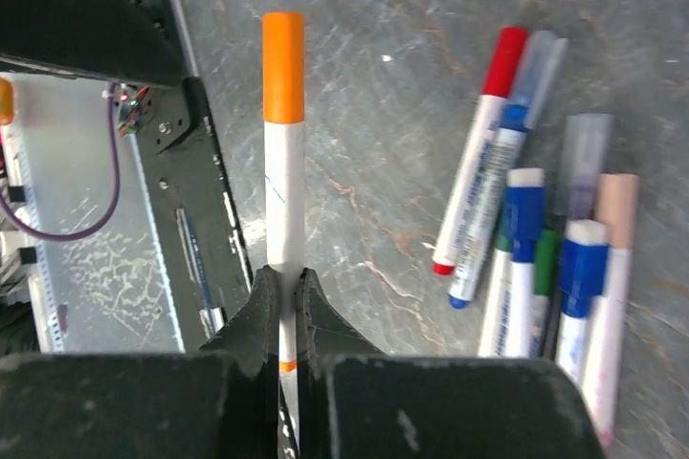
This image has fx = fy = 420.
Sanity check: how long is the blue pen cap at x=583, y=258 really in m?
0.041
